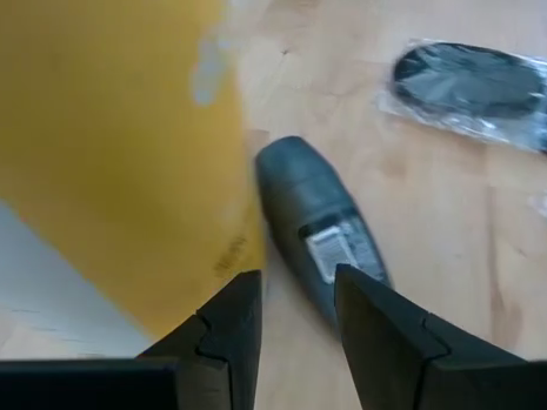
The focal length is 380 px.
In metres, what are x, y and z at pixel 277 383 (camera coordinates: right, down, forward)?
(0.002, 0.081, 0.171)

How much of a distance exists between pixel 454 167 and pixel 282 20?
0.678 ft

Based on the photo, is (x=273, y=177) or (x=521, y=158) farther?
(x=521, y=158)

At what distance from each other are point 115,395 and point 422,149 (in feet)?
0.803

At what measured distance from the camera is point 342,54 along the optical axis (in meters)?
0.311

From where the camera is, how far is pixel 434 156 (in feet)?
0.798

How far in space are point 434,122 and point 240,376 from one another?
0.776ft

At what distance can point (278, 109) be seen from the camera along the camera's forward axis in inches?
10.93

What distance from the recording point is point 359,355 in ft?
0.281

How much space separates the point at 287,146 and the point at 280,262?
0.204ft

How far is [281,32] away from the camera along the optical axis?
335mm

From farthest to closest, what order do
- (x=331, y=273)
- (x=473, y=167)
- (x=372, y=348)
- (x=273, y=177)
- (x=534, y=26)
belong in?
(x=534, y=26)
(x=473, y=167)
(x=273, y=177)
(x=331, y=273)
(x=372, y=348)

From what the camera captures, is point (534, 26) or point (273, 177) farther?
point (534, 26)

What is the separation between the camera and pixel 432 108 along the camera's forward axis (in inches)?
10.35

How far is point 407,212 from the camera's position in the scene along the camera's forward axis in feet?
0.725

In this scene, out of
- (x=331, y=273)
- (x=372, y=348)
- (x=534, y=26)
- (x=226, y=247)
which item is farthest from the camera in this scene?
(x=534, y=26)

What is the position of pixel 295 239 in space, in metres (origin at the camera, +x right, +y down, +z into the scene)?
(0.010, 0.016, 0.181)

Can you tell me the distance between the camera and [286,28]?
1.107ft

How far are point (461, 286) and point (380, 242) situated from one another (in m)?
0.045

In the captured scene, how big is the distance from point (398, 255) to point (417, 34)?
8.23 inches

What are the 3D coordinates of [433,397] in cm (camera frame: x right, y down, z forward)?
(2.4, 2.9, 5.6)

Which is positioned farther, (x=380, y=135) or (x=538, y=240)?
(x=380, y=135)

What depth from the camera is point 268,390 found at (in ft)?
0.555
